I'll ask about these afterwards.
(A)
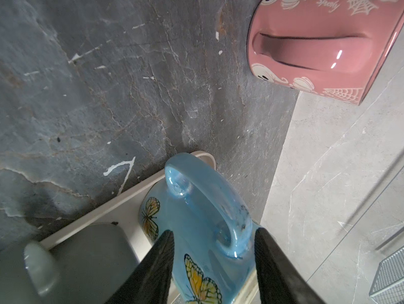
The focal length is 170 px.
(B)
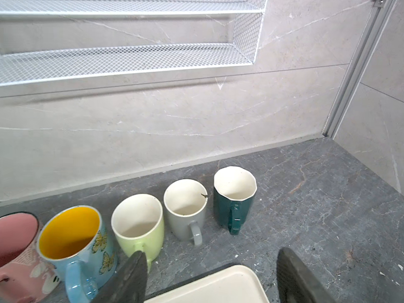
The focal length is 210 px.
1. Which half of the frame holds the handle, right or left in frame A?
right
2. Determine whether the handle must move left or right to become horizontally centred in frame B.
right
